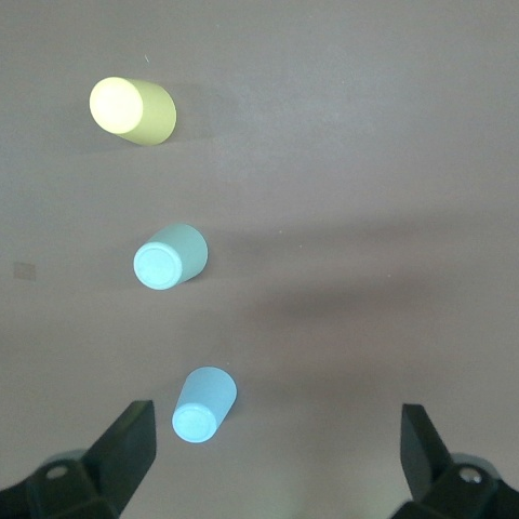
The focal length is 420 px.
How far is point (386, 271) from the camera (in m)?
0.56
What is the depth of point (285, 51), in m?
0.50
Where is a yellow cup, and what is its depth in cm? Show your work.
Pixel: (132, 108)
Edge pixels: (91, 95), (174, 123)
Span in the image = √((174 − 91)² + (123 − 95)²) = 88 px
Real span ≈ 9.6 cm
Distance from the camera = focal length × real span / span in the image = 420 × 9.6 / 88 = 45.8 cm
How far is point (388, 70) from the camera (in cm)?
49.9
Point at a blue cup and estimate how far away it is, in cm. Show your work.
Pixel: (210, 389)
Edge pixels: (185, 440), (220, 370)
Span in the image = √((220 − 185)² + (440 − 370)²) = 78 px
Real span ≈ 10.2 cm
Distance from the camera = focal length × real span / span in the image = 420 × 10.2 / 78 = 54.9 cm
